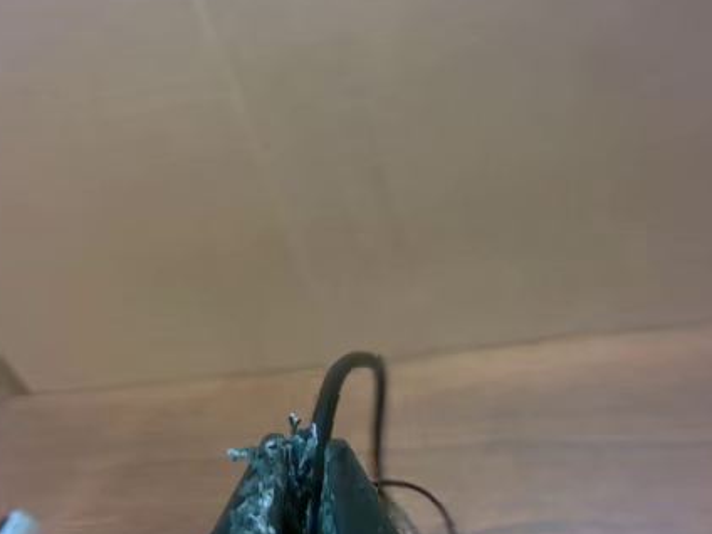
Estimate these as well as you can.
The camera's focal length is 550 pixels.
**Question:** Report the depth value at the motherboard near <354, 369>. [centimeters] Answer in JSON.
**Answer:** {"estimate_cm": null}

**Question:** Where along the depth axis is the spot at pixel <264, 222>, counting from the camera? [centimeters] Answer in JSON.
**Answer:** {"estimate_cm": 72.1}

